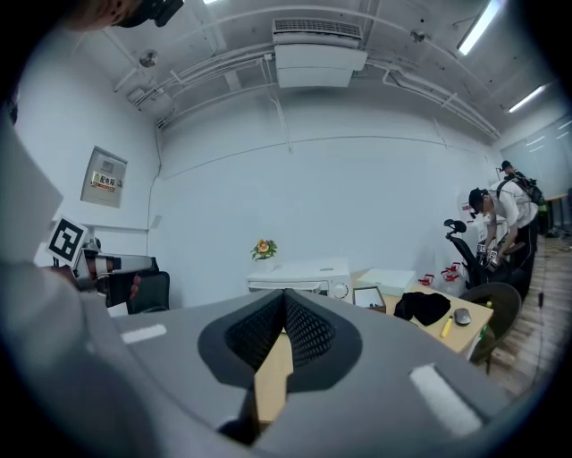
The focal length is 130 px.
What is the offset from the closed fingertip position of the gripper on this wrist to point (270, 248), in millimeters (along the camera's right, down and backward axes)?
(-64, 48, -470)

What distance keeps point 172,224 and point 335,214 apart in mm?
1815

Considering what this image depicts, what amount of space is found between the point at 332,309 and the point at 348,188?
1314 millimetres

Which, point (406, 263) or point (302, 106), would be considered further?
point (302, 106)

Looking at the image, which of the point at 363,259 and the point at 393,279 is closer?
the point at 393,279

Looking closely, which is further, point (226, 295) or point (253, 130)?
point (253, 130)

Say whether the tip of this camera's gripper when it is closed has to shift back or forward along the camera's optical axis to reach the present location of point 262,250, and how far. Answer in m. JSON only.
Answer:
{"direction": "forward", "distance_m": 0.443}

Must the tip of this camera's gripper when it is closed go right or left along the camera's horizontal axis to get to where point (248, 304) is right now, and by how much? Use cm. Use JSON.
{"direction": "left", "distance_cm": 1.9}

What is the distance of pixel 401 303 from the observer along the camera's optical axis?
0.440 meters

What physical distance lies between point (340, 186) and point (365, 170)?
13.50 inches

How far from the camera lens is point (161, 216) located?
4.444 feet

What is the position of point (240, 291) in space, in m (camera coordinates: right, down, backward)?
(-0.441, 0.638, -1.189)

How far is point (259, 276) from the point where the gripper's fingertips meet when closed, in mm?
464

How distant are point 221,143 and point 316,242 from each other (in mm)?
1529

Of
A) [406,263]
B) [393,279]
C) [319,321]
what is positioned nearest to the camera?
[319,321]

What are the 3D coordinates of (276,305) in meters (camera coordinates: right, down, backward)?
(-0.008, 0.062, -0.094)

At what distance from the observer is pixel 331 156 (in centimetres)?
124.2

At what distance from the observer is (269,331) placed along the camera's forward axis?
0.083 meters

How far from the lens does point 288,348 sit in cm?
39.4

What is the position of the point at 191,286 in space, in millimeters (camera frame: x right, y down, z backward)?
(-1048, 683, -1237)

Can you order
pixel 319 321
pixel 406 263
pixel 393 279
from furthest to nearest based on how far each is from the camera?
pixel 406 263
pixel 393 279
pixel 319 321

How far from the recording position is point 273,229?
121.6 cm

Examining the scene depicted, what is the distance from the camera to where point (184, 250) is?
1.280 meters

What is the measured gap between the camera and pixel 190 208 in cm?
131.7

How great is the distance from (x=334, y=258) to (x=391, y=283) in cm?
38.1

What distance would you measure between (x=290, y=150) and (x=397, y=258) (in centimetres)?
152.7

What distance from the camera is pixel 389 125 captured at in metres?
1.230
